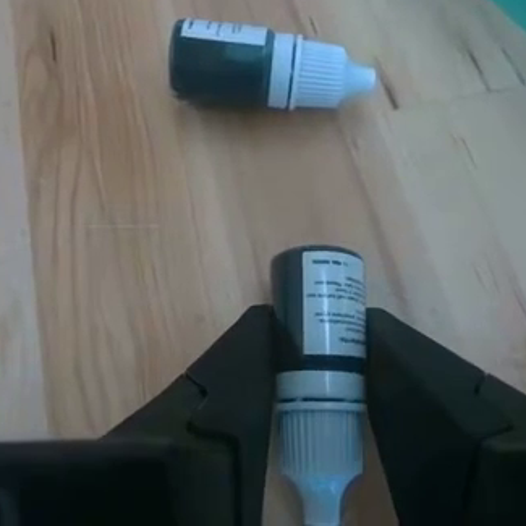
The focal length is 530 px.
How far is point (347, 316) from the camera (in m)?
0.098
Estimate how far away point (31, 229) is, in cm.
12.1
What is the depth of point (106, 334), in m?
0.112
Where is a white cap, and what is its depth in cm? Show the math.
Pixel: (316, 75)
Opposite edges: (272, 70), (376, 79)
Size in pixels = √((376 − 272)² + (79 − 70)²) = 104 px
Physical size ≈ 2.5 cm
Distance from the camera = focal length × physical size ÷ size in pixels = 530 × 2.5 ÷ 104 = 12.7 cm
